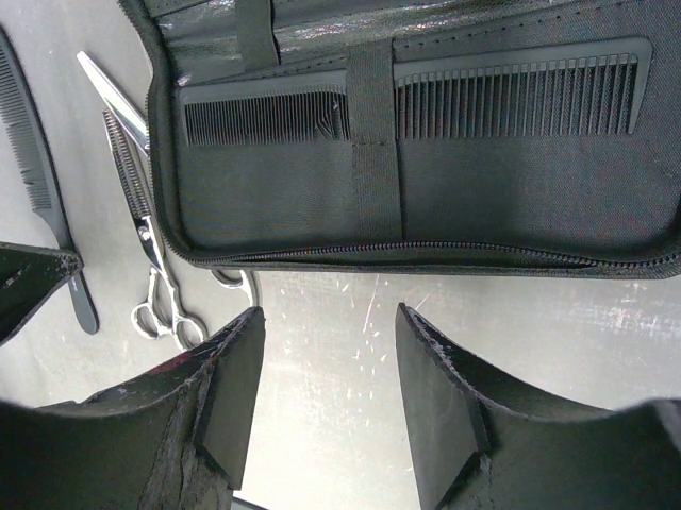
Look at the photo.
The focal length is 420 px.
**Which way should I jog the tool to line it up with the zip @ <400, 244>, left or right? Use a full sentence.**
From the hand's current position, the zip @ <400, 244> is to the right.

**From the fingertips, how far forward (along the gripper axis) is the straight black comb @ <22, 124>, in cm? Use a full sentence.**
For the fingertips to be even with the straight black comb @ <22, 124>, the arm must advance 15.7 cm.

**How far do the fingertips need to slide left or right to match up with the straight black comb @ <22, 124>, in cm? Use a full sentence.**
The lateral offset of the straight black comb @ <22, 124> from the gripper fingertips is 20.0 cm left.

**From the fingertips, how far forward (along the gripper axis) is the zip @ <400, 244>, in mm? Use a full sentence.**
The approach-axis offset between the TCP and the zip @ <400, 244> is 29 mm.

